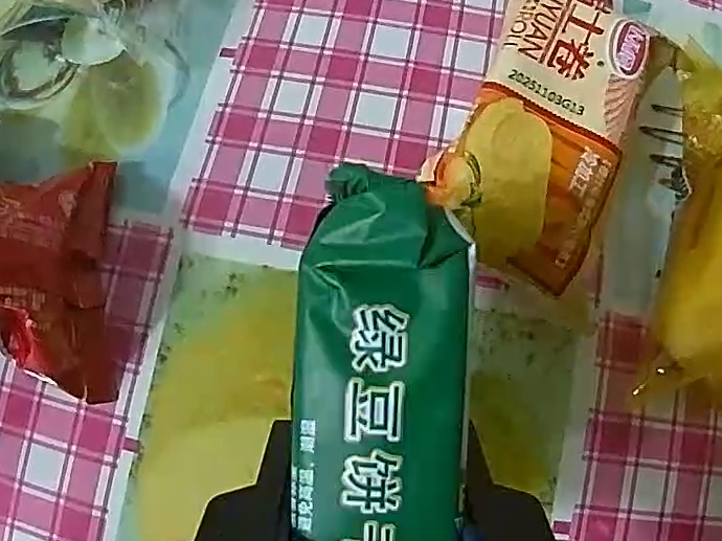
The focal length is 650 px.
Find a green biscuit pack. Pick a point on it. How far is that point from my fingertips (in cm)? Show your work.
Where the fingertips would meet: pixel (365, 443), depth: about 13.1 cm
Green biscuit pack: pixel (380, 436), depth: about 8.5 cm
Ahead = object depth - fingertip depth = 8.5 - 13.1 = -4.6 cm
Right of the fingertips: about 0.2 cm
Down from the fingertips: about -1.3 cm
Total distance = sqrt(ahead^2 + right^2 + down^2) = sqrt((-4.6)^2 + 0.2^2 + (-1.3)^2) = 4.8 cm
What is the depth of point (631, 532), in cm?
15.7
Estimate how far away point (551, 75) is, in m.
0.15
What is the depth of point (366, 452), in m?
0.09
